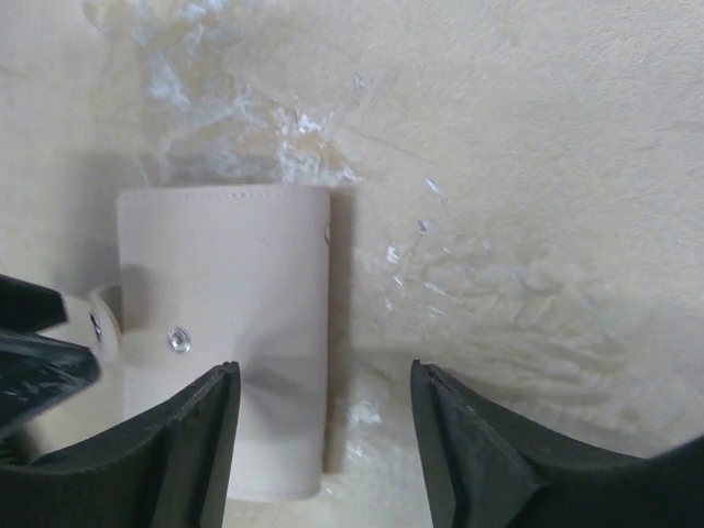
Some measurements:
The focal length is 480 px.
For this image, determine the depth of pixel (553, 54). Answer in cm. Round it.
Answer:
About 14 cm from the camera.
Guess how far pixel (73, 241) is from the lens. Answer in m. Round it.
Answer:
About 0.22 m.
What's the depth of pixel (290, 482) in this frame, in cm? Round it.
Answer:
About 16 cm from the camera.
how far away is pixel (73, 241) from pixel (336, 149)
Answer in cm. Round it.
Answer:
About 14 cm apart.
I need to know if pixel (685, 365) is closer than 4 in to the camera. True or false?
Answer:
False
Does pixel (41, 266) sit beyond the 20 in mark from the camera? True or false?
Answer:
False
